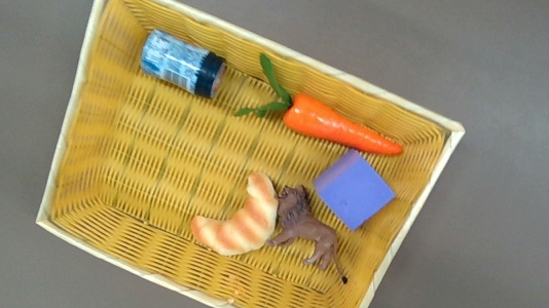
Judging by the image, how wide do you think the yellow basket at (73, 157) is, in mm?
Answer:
383 mm
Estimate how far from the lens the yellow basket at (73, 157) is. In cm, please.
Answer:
44.5 cm
